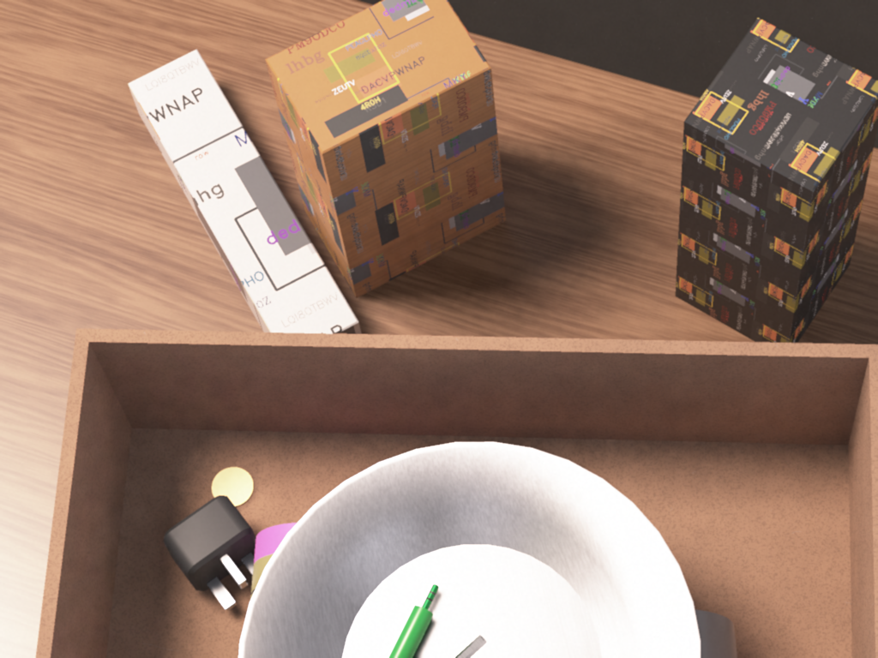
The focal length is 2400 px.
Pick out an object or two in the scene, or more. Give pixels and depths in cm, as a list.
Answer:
- plug (213, 547): 123.6 cm
- box (773, 184): 113.9 cm

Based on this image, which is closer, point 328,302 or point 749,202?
point 749,202

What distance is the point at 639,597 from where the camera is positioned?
1.15m

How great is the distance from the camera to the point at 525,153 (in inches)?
53.70

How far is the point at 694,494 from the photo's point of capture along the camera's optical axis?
1.27 metres

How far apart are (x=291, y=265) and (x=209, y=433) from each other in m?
0.10

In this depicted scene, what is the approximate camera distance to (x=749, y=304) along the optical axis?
4.166 feet

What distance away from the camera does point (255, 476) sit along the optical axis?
4.238 ft

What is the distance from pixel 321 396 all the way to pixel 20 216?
23.5cm

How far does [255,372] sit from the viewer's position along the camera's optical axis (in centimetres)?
122.7

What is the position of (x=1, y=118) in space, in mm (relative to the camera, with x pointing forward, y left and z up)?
(1397, 254, 122)

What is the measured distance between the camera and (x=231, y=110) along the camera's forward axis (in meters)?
1.35

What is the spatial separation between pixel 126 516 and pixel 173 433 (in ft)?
0.17

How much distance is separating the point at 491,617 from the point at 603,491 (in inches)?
3.22

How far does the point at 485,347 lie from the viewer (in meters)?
1.19

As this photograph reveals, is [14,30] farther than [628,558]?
Yes

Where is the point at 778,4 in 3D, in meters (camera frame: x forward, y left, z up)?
(1.599, -0.226, 0.216)

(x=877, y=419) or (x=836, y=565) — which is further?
(x=836, y=565)
